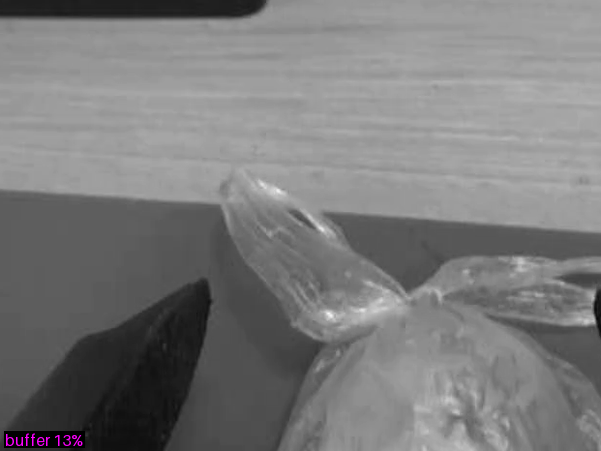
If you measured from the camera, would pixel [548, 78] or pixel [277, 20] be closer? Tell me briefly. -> Between pixel [277, 20] and pixel [548, 78], the nearer to the camera turns out to be pixel [548, 78].
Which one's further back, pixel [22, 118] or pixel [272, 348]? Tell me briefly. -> Depth comparison of pixel [22, 118] and pixel [272, 348]: the farther is pixel [22, 118].
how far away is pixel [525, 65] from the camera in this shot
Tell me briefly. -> The estimated depth of pixel [525, 65] from the camera is 10.9 inches.
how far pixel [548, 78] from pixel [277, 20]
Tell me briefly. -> A straight line from pixel [548, 78] to pixel [277, 20] would be 7.0 inches long.
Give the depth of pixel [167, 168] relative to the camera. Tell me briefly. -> The distance from the camera to pixel [167, 168] is 9.8 inches.
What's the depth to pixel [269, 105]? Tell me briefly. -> The z-distance from the camera to pixel [269, 105] is 10.8 inches.
